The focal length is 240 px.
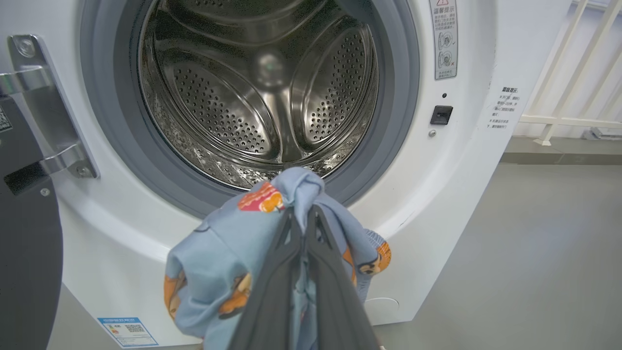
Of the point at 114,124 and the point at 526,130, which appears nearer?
the point at 114,124

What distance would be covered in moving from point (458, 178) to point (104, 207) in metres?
0.441

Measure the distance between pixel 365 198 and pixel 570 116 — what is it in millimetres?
1738

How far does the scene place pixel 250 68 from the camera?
521 millimetres

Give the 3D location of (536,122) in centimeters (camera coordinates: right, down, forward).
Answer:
(127.7, -26.5, 129.7)

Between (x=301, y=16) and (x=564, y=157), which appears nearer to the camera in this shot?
(x=301, y=16)

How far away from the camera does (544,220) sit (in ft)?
2.723

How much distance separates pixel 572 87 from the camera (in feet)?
3.846

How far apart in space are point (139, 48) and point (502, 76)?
38.9 cm

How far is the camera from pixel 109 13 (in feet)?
0.603

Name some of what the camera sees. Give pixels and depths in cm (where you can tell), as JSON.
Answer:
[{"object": "door latch", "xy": [441, 114], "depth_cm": 27.9}, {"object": "garment", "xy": [218, 257]}, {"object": "blue energy label", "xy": [127, 330], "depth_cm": 37.3}]

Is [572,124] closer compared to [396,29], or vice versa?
[396,29]

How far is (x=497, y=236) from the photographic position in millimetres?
750

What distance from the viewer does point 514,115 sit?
0.271 m

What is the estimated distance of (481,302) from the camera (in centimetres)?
56.2

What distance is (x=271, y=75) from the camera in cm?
53.6

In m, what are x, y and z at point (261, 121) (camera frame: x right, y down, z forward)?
(-0.125, -0.121, 0.608)

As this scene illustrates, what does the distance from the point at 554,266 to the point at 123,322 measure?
1055 mm
